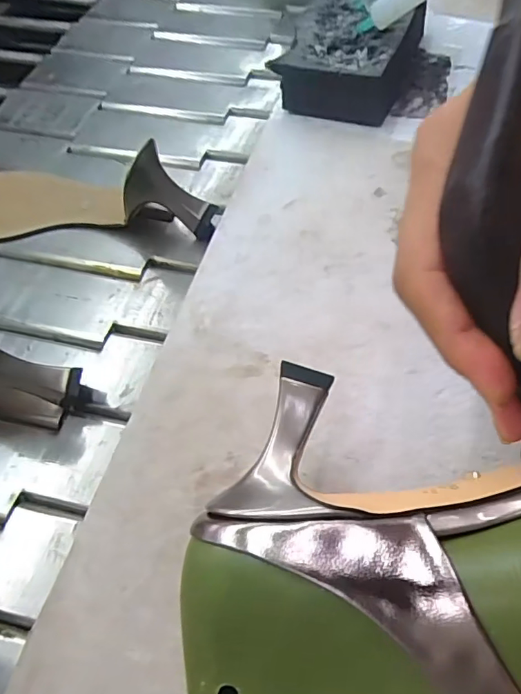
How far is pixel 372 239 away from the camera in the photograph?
1.035ft

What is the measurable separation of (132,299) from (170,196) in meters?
0.081

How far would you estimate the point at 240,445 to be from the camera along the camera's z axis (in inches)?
9.67

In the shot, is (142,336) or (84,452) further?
(142,336)

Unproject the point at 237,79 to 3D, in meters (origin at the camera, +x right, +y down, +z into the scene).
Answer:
(-0.018, -0.259, 0.550)

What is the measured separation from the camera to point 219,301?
30.0 centimetres

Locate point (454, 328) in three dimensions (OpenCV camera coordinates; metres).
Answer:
(0.060, -0.006, 0.149)

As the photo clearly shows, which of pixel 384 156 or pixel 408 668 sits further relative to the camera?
pixel 384 156

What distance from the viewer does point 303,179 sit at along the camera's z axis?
1.161 feet

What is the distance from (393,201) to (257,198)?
0.089 m

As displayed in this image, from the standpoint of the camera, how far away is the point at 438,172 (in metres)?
0.154

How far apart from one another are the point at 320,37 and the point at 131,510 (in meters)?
0.349

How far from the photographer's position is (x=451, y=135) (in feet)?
0.501

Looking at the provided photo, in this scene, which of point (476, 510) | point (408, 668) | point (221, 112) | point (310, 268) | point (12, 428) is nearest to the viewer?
point (408, 668)

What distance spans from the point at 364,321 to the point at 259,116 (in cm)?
29.8

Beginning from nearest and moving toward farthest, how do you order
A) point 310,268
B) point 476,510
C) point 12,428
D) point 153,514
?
1. point 476,510
2. point 153,514
3. point 310,268
4. point 12,428

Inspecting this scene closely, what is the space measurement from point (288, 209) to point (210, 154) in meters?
0.169

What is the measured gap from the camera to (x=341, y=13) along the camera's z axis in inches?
16.18

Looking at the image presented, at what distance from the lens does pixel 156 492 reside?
0.785 ft

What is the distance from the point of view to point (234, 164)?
46.5 centimetres

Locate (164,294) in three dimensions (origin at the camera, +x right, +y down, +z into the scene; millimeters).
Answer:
(-67, -35, 387)

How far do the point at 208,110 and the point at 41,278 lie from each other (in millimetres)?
236
